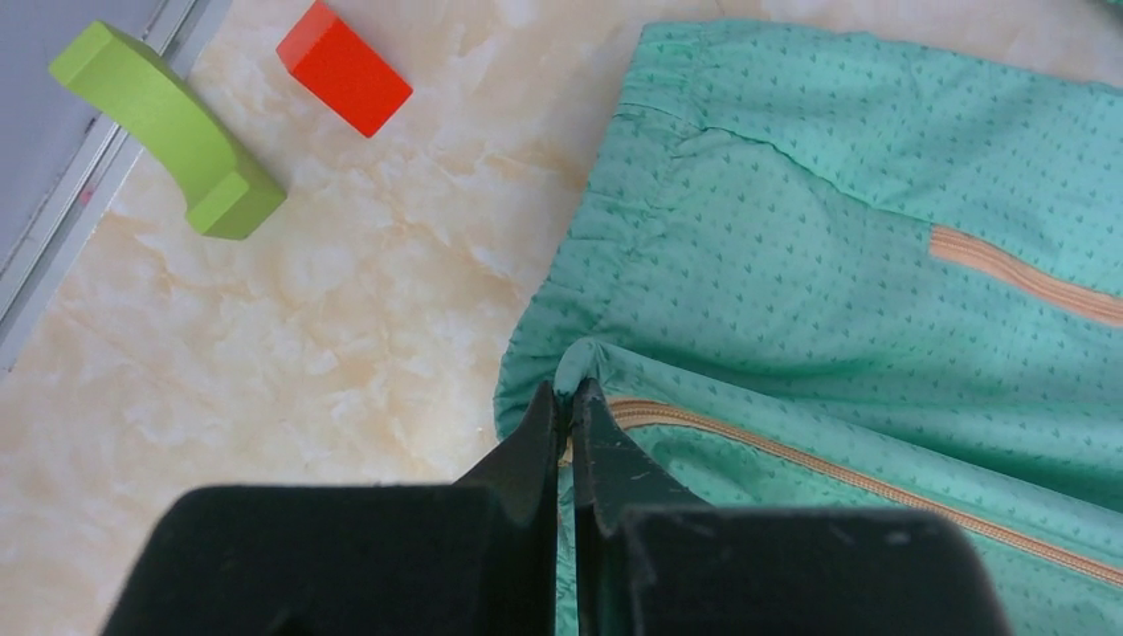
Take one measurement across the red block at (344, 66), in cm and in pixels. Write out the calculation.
True size ≈ 2.6 cm
Edge pixels: (317, 97), (367, 43)
Size in the image = √((367 − 317)² + (97 − 43)²) = 74 px
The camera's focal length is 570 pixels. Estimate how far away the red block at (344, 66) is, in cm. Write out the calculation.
Distance = focal length × true size / size in the image = 570 × 2.6 / 74 = 20.0 cm
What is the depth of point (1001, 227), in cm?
19.4
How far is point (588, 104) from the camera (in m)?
0.22
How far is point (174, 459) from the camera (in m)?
0.23
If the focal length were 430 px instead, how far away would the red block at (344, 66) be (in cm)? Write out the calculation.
Distance = focal length × true size / size in the image = 430 × 2.6 / 74 = 15.1 cm
